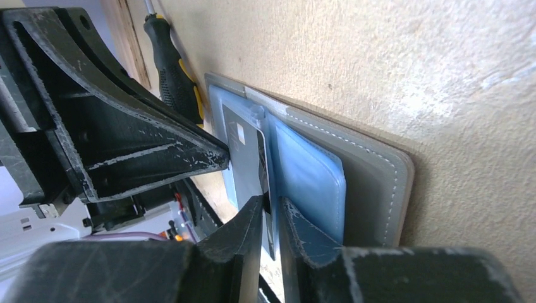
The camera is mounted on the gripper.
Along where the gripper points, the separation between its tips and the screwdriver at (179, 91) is 0.098 m.
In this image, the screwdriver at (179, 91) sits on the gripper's left.
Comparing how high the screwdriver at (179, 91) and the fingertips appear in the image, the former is higher.
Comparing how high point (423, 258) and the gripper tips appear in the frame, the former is lower.
